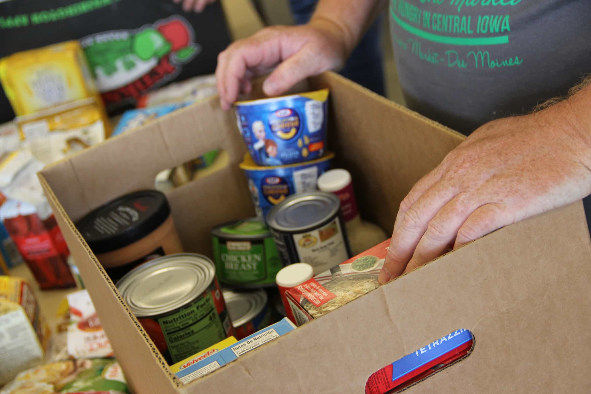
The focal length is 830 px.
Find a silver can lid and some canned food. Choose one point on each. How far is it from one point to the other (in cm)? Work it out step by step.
Silver can lid: at (165, 283), depth ≈ 76.7 cm
Canned food: at (177, 304), depth ≈ 71.5 cm
Difference in the image plane ≈ 2.2 cm
Depth difference = 76.7 - 71.5 = 5.2 cm
Straight-line distance = sqrt(difference in the image plane^2 + depth difference^2) = sqrt(2.2^2 + 5.2^2) = 5.6 cm
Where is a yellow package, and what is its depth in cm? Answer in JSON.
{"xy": [63, 129], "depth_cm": 116.0}
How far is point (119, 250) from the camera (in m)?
0.82
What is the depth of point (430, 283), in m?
0.57
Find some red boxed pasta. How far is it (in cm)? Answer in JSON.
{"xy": [337, 285], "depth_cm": 66.3}
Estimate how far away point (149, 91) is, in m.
1.33
